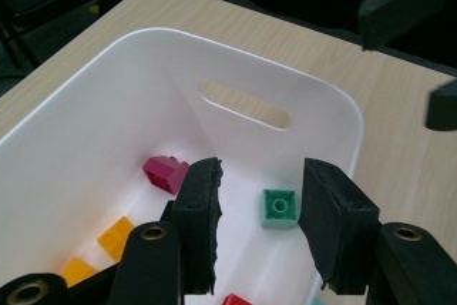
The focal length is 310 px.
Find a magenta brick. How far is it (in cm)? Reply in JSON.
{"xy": [164, 170], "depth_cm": 29.5}
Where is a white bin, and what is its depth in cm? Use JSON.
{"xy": [24, 213], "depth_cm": 20.5}
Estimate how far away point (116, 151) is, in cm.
26.7
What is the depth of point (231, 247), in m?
0.289
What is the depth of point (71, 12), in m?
1.535
